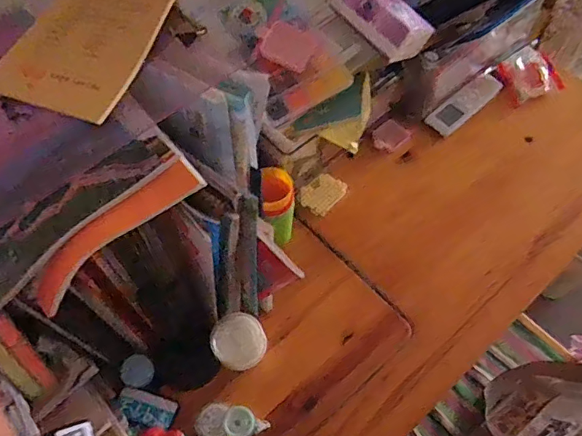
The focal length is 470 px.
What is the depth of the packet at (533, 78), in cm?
84.7
